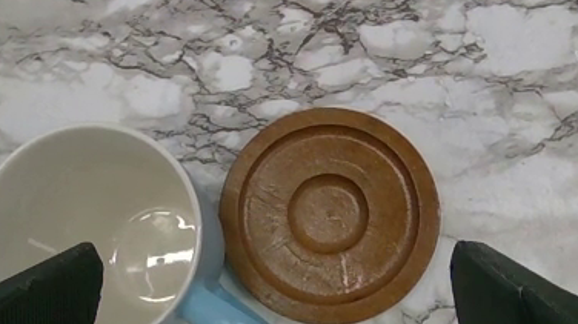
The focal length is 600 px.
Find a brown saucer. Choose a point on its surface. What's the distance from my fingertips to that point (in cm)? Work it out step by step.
Where the fingertips would meet: at (276, 256), depth ≈ 14.9 cm
Brown saucer: at (328, 197), depth ≈ 30.6 cm
Ahead = object depth - fingertip depth = 30.6 - 14.9 = 15.7 cm
Right of the fingertips ≈ 1.9 cm
Down from the fingertips ≈ -1.1 cm
Total distance = √(ahead² + right² + down²) = √(15.7² + 1.9² + (-1.1)²) = 15.9 cm
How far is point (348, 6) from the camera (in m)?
0.333
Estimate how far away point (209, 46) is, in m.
0.332
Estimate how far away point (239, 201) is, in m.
0.304
